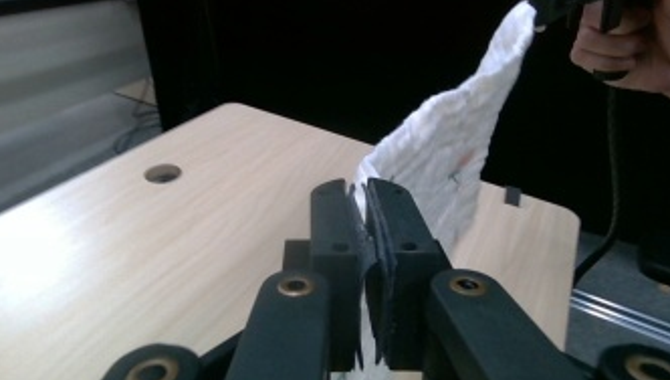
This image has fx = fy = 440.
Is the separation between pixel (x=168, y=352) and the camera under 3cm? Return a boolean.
false

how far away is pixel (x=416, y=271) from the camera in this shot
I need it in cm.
~7.7cm

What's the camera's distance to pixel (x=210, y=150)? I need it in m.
~0.645m

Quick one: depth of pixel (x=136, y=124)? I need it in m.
~1.929m

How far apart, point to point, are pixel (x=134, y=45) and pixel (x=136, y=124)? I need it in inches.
~15.4in

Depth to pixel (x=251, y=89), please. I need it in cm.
~127.6cm

